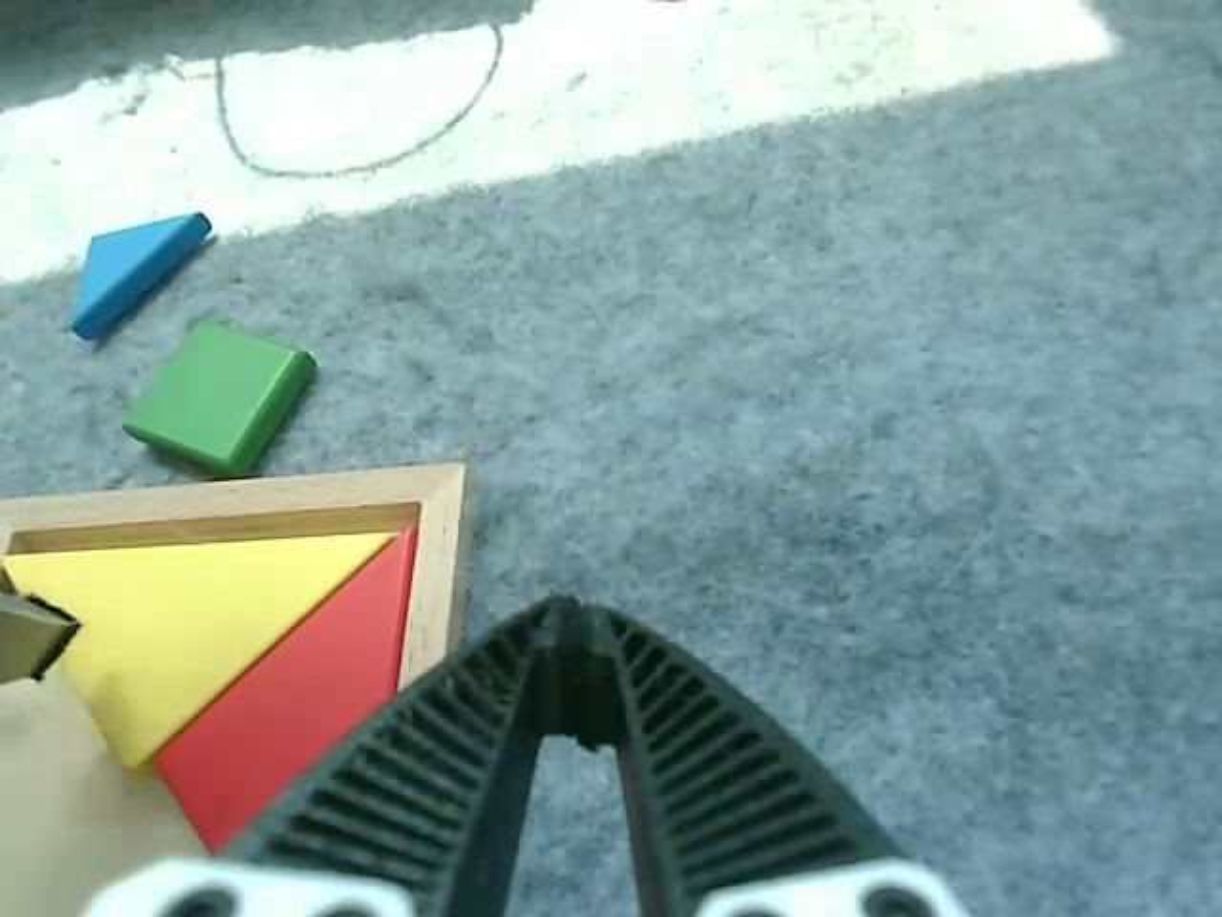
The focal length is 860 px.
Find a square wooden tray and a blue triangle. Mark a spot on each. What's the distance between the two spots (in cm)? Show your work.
Square wooden tray: at (443, 556), depth ≈ 18.1 cm
Blue triangle: at (136, 268), depth ≈ 23.9 cm
Offset across the image ≈ 12.2 cm
Depth offset = 23.9 − 18.1 = 5.8 cm
Distance = √(offset across the image² + depth offset²) = √(12.2² + 5.8²) = 13.5 cm
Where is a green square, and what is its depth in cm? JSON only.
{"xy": [220, 392], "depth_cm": 21.2}
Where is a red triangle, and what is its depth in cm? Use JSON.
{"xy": [304, 700], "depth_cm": 16.9}
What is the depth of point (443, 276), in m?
0.23
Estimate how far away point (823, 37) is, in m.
0.25
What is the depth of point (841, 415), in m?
0.19
